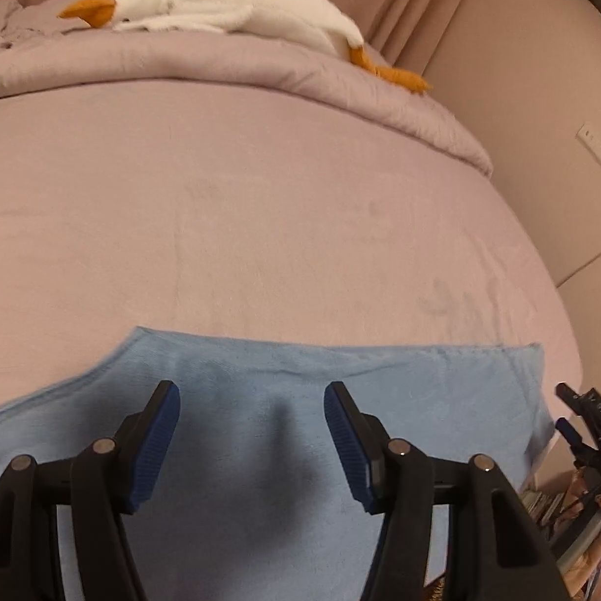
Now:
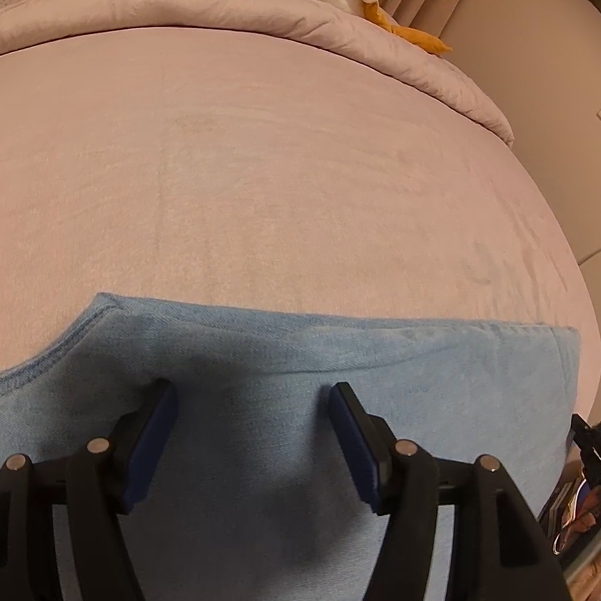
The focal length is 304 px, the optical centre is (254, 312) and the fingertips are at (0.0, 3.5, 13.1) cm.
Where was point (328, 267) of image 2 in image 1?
[303, 310]
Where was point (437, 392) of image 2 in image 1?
[387, 407]
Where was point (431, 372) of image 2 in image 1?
[380, 387]
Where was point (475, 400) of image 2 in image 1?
[422, 410]
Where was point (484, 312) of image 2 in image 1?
[437, 339]
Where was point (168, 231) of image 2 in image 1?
[185, 283]
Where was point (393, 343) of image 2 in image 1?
[351, 362]
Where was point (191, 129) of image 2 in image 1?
[197, 194]
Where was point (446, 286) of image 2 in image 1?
[400, 321]
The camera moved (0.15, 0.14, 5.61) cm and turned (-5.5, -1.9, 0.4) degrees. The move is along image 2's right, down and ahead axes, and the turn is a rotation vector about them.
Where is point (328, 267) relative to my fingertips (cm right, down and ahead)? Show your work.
Match in image 1: (303, 310)
Lens distortion: too large to triangulate
Depth by eye ~ 15.6 cm
Right of the camera = (x - centre x) * depth / focal length = (328 - 254) * 15.6 / 304 = 3.8 cm
Down from the camera = (y - centre y) * depth / focal length = (267 - 312) * 15.6 / 304 = -2.3 cm
From the fingertips = (right, down, depth) - fingertips = (3.8, -2.3, 15.6) - (0.0, 3.5, 13.1) = (3.8, -5.8, 2.5) cm
Would closing now pinch that exact spot? no
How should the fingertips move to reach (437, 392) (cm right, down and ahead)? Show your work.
Match in image 1: (387, 407)
Lens distortion: too large to triangulate
Depth by eye ~ 13.7 cm
Right of the camera ~ 9.7 cm
Down from the camera ~ 4.3 cm
From the fingertips = (right, down, depth) - fingertips = (9.7, 4.3, 13.7) - (0.0, 3.5, 13.1) = (9.7, 0.8, 0.6) cm
Would closing now pinch that exact spot? no
